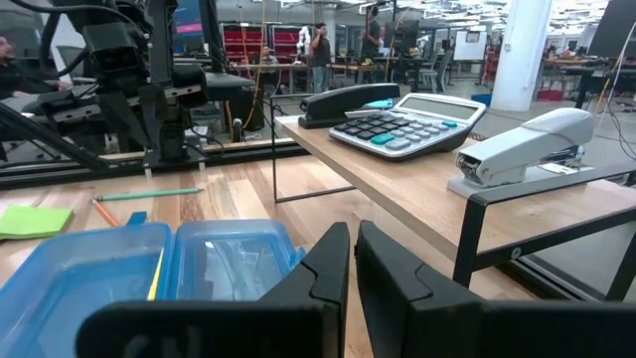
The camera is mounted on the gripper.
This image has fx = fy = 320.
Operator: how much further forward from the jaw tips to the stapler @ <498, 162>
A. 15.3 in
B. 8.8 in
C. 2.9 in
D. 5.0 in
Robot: D. 5.0 in
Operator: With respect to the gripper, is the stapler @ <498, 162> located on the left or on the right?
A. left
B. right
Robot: B. right
